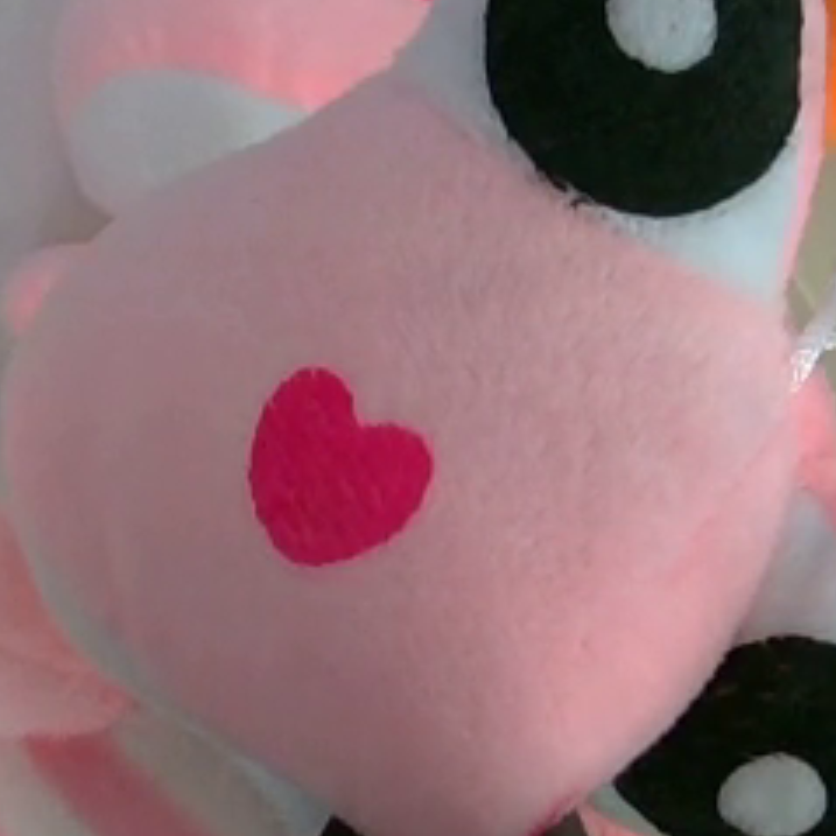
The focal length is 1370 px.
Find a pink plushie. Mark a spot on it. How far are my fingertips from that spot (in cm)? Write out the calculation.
Where the fingertips would meet: at (460, 780), depth ≈ 14.9 cm
Pink plushie: at (484, 522), depth ≈ 11.5 cm
Forward = object depth − fingertip depth = 11.5 − 14.9 = -3.4 cm
Right of the fingertips ≈ 0.2 cm
Down from the fingertips ≈ -2.6 cm
Straight-line distance = √(forward² + right² + down²) = √((-3.4)² + 0.2² + (-2.6)²) = 4.3 cm
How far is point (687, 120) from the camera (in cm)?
11.2
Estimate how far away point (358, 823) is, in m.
0.121
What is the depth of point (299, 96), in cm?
30.3
